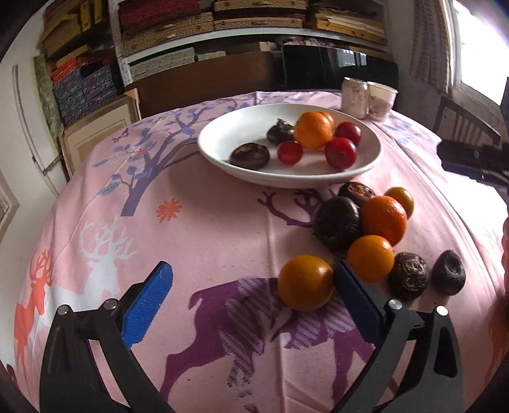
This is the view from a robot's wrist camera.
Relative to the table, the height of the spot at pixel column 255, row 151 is three centimetres.
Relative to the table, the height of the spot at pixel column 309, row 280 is three centimetres.
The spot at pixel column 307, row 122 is six centimetres above the table.
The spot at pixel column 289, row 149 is three centimetres above the table.
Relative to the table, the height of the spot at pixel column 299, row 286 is three centimetres.
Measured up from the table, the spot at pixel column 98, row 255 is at zero centimetres.
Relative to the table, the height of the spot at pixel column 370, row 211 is three centimetres.
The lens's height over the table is fourteen centimetres.
